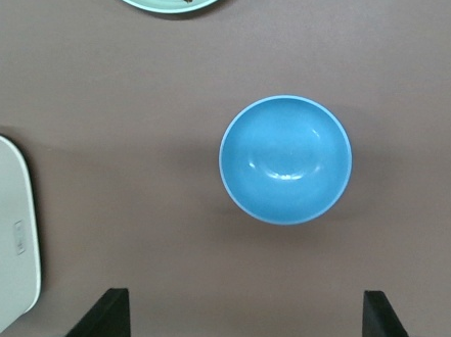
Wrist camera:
> Sideways distance, fingertips to the blue bowl at (284, 149)?
A. left 0.9 in B. right 0.9 in
B
> Does the hand have to go higher or lower in its camera image to point at the blue bowl at (284, 149)?
A. down B. up
B
> Compute the distance along the gripper's forward axis from the finger tips to the blue bowl at (284, 149).
A. 11.1 in B. 7.4 in
A
